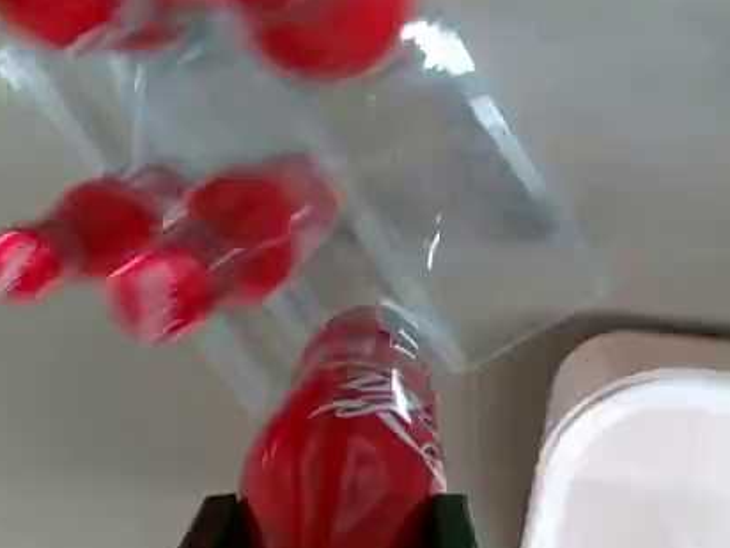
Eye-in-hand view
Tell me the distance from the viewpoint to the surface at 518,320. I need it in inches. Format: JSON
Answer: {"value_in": 18.2}
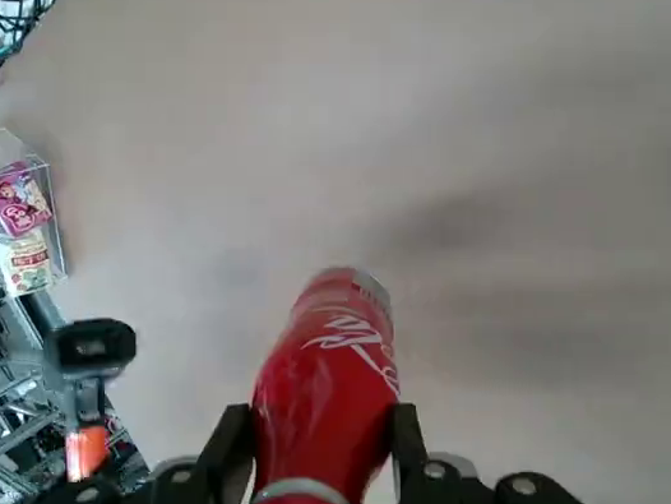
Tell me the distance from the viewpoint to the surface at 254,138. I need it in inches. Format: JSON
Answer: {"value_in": 24.3}
